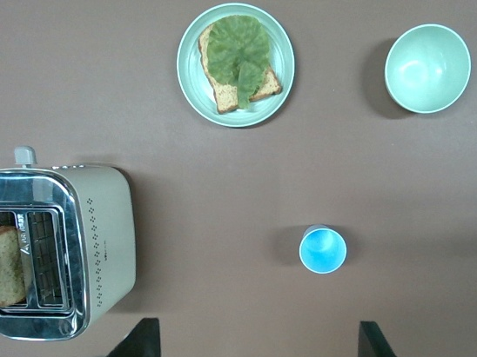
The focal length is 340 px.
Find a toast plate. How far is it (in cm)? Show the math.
Position in the image: (194, 82)
Opposite edges: (177, 65), (294, 65)
Span in the image = 294 − 177 = 117 px
Real span ≈ 19.9 cm
Distance = focal length × real span / span in the image = 340 × 19.9 / 117 = 57.8 cm
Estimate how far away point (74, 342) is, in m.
0.683
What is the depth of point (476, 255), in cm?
63.8
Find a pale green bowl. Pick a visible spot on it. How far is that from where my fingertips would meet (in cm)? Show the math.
Where the fingertips would meet: pixel (260, 339), depth ≈ 16.4 cm
Pale green bowl: pixel (428, 65), depth ≈ 56.6 cm
Ahead = object depth − fingertip depth = 56.6 − 16.4 = 40.2 cm
Right of the fingertips ≈ 26.0 cm
Down from the fingertips ≈ -31.1 cm
Straight-line distance = √(ahead² + right² + down²) = √(40.2² + 26.0² + (-31.1)²) = 57.1 cm
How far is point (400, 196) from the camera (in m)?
0.621
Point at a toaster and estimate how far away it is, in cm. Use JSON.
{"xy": [70, 213], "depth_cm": 45.4}
